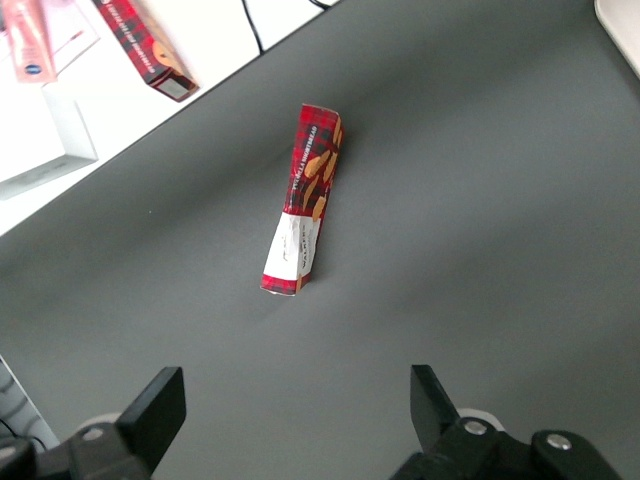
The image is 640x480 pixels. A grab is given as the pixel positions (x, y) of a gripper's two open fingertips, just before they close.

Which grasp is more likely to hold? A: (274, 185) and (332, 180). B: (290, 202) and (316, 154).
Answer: A

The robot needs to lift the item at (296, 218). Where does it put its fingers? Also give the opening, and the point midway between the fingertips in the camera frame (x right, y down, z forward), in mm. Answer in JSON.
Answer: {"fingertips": [[273, 168], [334, 184]], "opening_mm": 73, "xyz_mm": [-22, -79, 446]}

